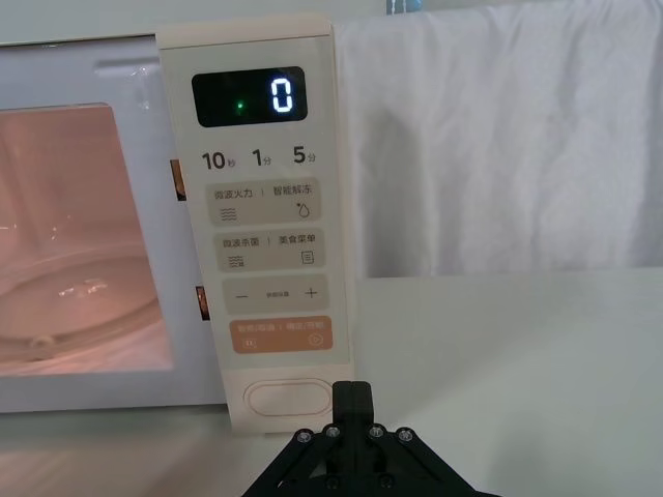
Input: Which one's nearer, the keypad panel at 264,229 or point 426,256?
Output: keypad panel at 264,229
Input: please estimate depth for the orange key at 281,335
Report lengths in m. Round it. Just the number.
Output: 0.24
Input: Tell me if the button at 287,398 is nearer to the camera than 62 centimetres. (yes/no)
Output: Yes.
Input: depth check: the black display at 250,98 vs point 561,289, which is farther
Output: point 561,289
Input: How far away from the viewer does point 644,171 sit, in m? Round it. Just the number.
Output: 0.52
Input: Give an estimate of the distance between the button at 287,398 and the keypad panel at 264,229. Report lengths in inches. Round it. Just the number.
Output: 4
